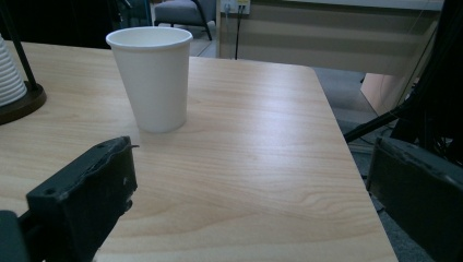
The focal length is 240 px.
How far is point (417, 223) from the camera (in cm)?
6.9
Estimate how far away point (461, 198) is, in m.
0.058
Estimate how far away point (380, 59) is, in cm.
138.8
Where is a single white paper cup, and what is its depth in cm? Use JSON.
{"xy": [151, 76], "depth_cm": 20.5}
